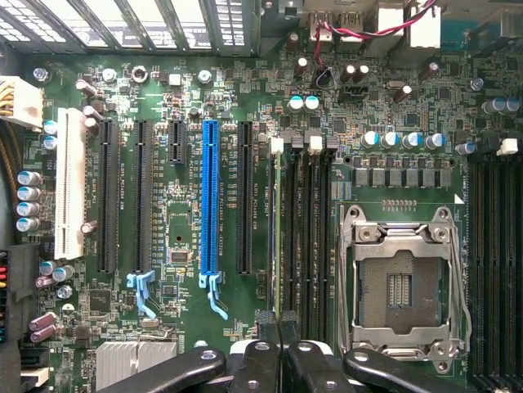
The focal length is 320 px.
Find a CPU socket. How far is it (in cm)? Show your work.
Position in the image: (405, 282)
Endpoints: (338, 288), (463, 290)
Size in the image = √((463 − 338)² + (290 − 288)²) = 125 px
Physical size ≈ 7.8 cm
Distance = focal length × physical size ÷ size in the image = 320 × 7.8 ÷ 125 = 20.0 cm
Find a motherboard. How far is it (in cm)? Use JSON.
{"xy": [188, 246], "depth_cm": 19.8}
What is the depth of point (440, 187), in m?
0.197
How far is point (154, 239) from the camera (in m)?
0.198
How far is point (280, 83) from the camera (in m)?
0.202
